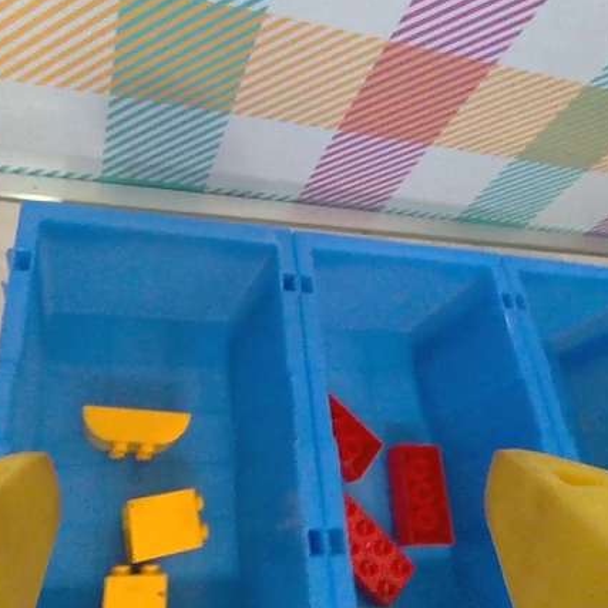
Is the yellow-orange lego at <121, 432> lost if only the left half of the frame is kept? No.
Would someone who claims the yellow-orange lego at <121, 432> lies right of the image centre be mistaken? Yes.
